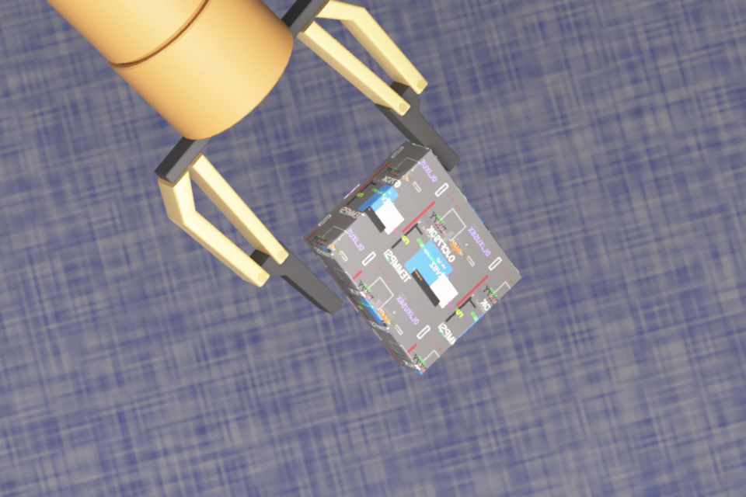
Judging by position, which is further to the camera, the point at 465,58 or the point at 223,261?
the point at 465,58

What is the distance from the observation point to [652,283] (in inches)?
78.54

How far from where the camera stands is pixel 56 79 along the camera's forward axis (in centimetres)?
201.1

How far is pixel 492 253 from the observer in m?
1.697

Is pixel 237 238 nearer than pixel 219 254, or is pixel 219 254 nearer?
pixel 219 254

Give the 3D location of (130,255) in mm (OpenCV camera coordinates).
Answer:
(-146, 4, 1997)

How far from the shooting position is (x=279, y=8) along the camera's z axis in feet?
6.618

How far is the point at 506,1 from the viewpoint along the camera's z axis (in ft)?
6.621

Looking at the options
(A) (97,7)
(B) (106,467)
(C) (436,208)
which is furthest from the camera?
(B) (106,467)

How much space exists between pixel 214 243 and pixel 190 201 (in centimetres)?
2.5

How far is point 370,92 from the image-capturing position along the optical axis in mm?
1659

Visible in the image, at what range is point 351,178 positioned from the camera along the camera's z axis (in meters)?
2.003

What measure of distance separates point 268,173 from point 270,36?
16.18 inches

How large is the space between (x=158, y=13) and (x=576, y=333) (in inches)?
20.06

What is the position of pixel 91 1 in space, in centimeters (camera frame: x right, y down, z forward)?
(-13.2, -11.5, 155.6)

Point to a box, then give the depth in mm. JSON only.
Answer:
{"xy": [413, 256], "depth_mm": 1675}

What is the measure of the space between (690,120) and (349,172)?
208mm

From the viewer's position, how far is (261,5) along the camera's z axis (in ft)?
5.259
